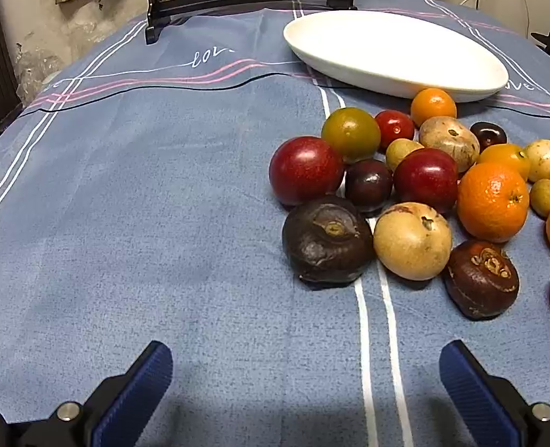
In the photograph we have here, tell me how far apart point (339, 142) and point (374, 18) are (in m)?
0.323

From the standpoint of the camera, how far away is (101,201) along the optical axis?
0.207 metres

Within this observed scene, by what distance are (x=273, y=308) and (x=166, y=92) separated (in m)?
0.250

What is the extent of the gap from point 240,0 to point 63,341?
580 millimetres

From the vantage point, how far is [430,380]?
0.383 feet

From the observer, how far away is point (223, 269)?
0.537ft

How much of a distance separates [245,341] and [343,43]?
0.365m

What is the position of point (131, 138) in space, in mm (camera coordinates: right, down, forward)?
(-122, -73, 253)

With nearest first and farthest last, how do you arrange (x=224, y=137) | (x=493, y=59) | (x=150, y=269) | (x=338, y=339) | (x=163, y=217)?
(x=338, y=339) → (x=150, y=269) → (x=163, y=217) → (x=224, y=137) → (x=493, y=59)

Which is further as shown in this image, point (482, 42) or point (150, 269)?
point (482, 42)

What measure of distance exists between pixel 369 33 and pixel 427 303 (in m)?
0.381

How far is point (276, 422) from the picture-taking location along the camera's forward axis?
0.110 metres

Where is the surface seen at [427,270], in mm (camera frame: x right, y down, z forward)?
(71, 21, 139)

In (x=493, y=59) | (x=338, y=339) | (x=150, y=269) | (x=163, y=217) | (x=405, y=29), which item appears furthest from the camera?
(x=405, y=29)

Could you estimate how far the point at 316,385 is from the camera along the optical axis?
0.396ft

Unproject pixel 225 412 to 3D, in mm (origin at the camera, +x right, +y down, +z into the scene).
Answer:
(-21, 75, 115)

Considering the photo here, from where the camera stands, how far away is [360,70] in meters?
0.241

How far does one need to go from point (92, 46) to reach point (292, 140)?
139.5cm

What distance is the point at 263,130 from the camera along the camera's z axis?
242 mm

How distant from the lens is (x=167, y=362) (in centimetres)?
10.5

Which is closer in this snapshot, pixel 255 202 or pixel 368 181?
pixel 368 181

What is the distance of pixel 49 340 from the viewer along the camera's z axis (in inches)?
5.50

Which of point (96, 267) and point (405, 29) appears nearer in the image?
point (96, 267)
